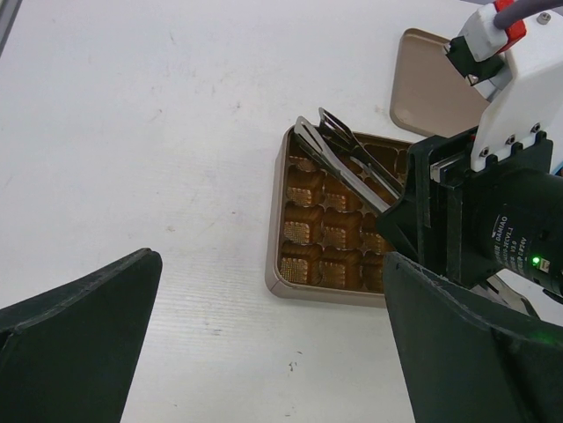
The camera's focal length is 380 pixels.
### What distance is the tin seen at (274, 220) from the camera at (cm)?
39.2 centimeters or so.

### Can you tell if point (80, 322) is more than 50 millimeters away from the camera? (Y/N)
Y

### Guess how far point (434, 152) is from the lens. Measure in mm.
205 millimeters from the camera.

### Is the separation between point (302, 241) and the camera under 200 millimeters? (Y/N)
N

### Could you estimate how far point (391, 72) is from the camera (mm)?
Around 557 millimeters.

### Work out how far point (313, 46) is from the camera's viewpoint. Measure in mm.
Somewhere near 548 millimeters.

